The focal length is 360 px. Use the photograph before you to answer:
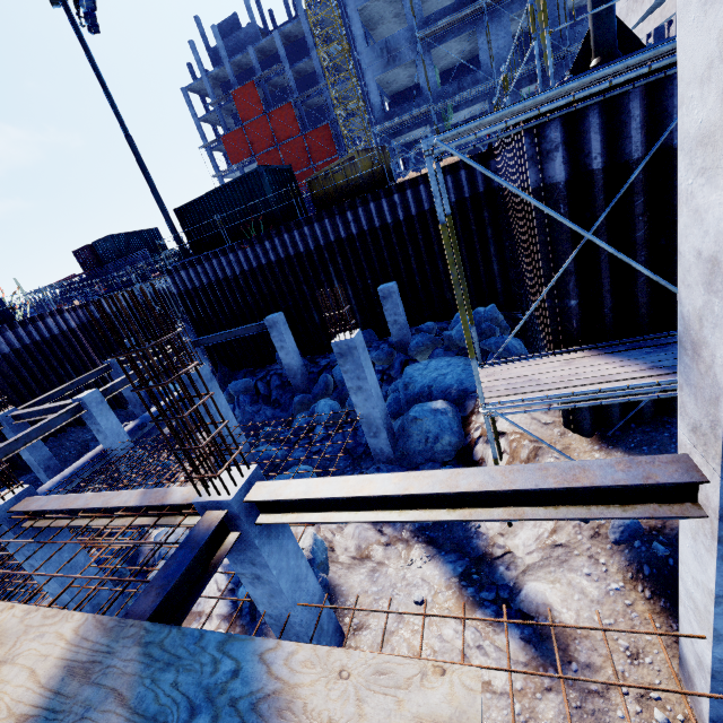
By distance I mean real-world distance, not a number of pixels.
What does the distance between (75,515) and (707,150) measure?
7.98 metres

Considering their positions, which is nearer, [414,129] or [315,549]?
[315,549]

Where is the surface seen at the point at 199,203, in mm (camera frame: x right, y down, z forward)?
(-7939, -7717, 17703)

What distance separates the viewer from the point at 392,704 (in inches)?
80.8

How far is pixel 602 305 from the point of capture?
630 cm

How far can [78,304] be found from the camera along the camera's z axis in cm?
2561

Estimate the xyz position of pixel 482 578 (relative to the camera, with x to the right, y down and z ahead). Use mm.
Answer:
(2128, 3811, 6336)

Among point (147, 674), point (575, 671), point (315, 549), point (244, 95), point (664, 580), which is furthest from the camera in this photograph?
point (244, 95)

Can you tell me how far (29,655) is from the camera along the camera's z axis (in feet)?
10.4

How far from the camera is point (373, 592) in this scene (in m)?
6.66

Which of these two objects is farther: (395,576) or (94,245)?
(94,245)

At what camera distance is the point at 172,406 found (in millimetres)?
4250

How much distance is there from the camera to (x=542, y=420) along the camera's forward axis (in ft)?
26.7

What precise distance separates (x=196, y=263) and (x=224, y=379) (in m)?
6.05

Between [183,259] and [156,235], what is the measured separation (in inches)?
1015

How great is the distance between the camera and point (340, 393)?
1336cm

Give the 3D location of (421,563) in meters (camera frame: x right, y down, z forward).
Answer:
(1.19, 3.97, 7.11)

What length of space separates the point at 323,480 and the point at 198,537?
4.84 ft

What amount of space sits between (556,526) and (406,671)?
17.1 ft

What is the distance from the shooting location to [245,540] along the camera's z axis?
4414mm

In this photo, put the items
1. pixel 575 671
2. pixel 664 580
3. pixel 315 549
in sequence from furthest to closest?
pixel 315 549, pixel 664 580, pixel 575 671

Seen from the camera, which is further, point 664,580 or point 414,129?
point 414,129

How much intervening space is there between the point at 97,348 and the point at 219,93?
5117cm
